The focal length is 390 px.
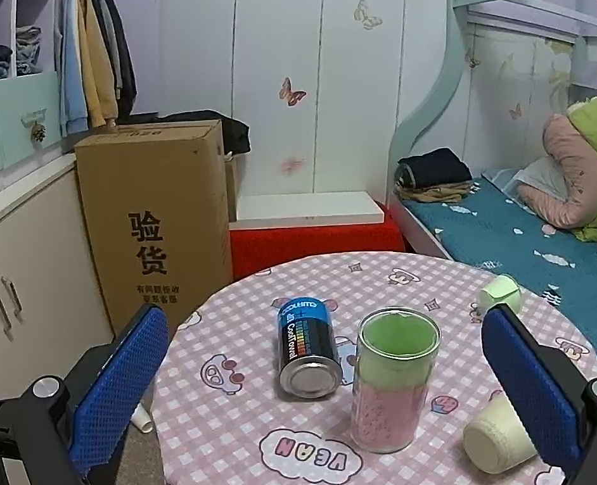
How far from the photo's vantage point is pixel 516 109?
1835mm

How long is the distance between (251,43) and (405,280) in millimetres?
1427

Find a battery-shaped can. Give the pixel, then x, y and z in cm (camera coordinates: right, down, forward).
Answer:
(307,347), at (0.8, 10.8, 39.4)

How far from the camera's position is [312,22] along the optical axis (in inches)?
62.45

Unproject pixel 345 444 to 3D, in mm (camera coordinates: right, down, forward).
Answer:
(43, 202, 351)

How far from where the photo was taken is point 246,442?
0.352 meters

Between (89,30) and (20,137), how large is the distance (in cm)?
49.5

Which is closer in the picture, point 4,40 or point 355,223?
point 4,40

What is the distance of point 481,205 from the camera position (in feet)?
5.494

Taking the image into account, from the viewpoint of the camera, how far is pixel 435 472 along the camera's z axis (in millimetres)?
309

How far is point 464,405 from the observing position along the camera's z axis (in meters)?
0.381

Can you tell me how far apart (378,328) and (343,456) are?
13.6cm

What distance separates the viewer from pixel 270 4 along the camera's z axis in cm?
153.0

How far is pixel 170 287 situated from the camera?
1.275m

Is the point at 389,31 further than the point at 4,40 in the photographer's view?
Yes

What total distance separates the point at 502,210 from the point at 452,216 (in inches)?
11.72

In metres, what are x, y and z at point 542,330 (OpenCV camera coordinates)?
(0.346, 0.136, 0.475)

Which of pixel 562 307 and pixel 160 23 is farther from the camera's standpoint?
pixel 160 23
